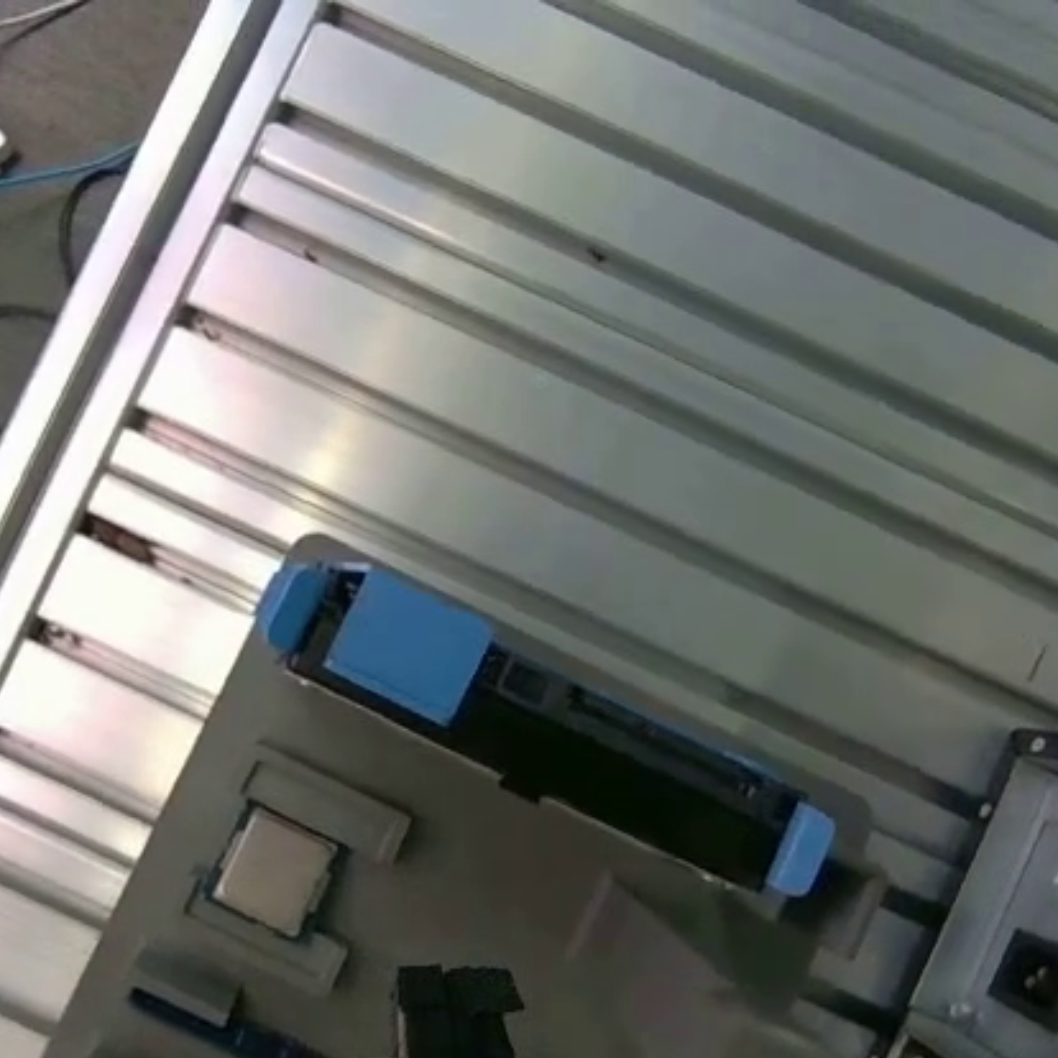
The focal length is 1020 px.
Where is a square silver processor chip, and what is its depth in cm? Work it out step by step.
Position in the image: (277, 867)
Edges: (250, 919), (298, 826)
Size in pixels = √((298 - 250)² + (919 - 826)²) = 105 px
True size ≈ 3.3 cm
Distance from the camera = focal length · true size / size in pixels = 1020 · 3.3 / 105 = 32.1 cm
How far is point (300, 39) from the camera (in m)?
0.354
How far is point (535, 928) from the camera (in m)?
0.337
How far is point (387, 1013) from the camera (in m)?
0.334
